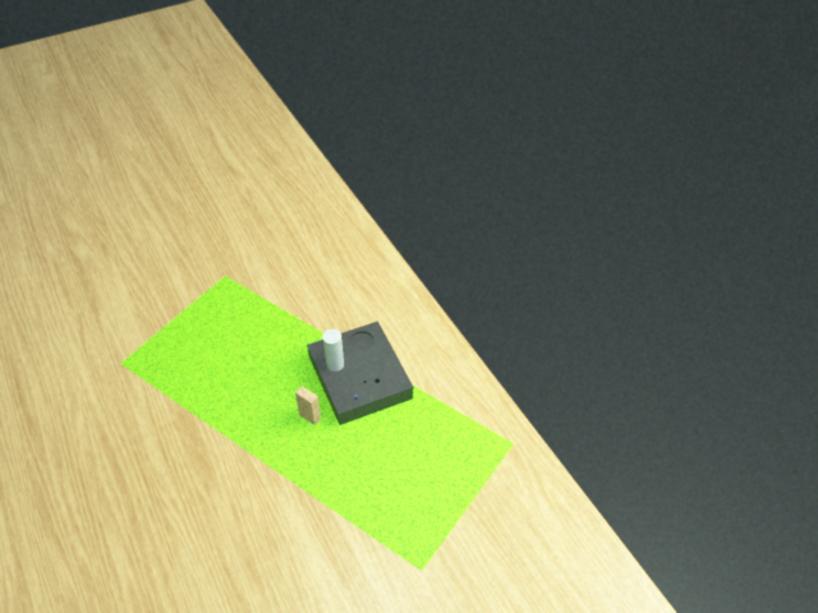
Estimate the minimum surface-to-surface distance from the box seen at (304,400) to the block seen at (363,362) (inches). 0.7 in
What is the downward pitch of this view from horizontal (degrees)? 49 degrees
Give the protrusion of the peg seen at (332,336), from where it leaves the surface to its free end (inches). 2.4 in
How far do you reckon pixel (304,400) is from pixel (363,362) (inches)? 4.3 in
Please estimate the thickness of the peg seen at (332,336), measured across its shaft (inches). 0.9 in
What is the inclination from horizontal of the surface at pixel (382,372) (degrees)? 1 degree
